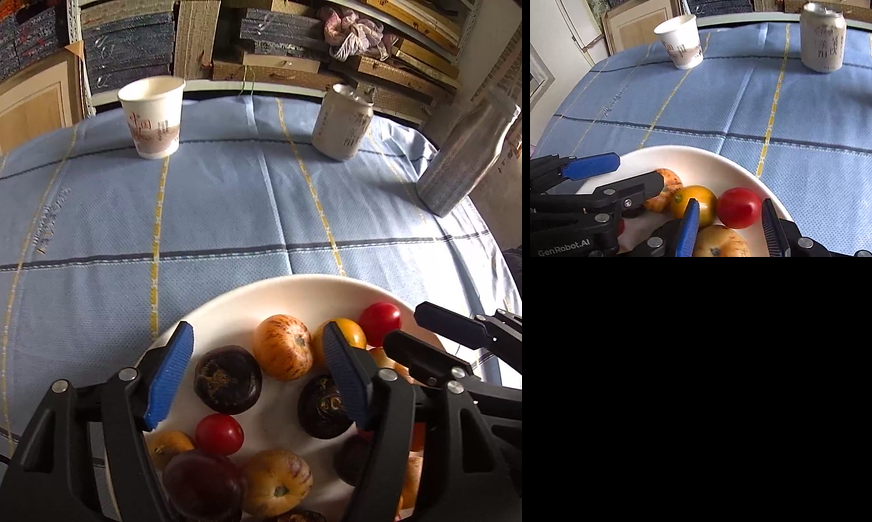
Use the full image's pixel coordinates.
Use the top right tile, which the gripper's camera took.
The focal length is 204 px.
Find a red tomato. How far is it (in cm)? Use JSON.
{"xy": [739, 207], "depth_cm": 13.8}
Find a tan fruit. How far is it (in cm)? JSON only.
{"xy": [722, 254], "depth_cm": 12.4}
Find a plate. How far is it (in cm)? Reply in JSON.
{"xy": [730, 166], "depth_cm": 16.2}
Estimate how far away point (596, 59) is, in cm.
113.2
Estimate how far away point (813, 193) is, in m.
0.171
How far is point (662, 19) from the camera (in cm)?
95.4
